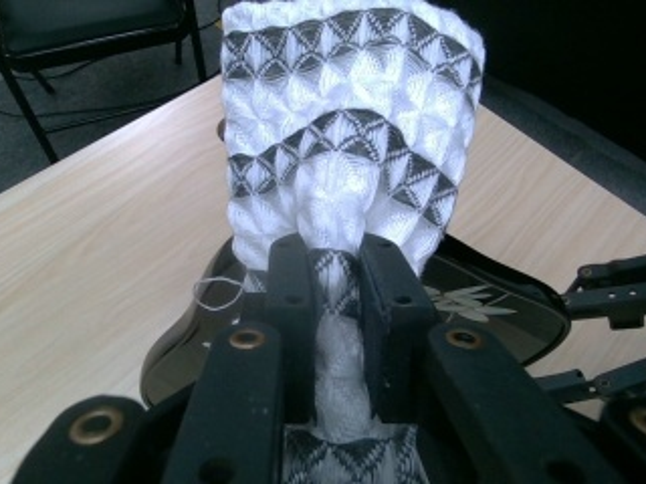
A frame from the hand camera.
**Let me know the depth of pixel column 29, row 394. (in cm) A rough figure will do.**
32

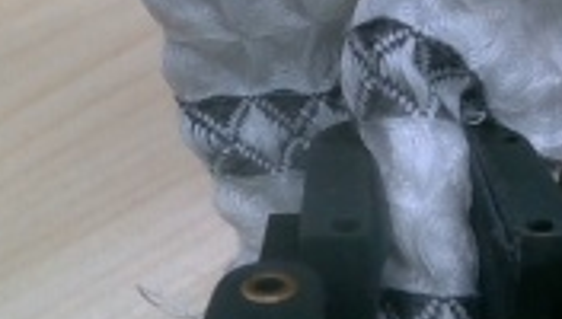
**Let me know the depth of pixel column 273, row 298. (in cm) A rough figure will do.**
7

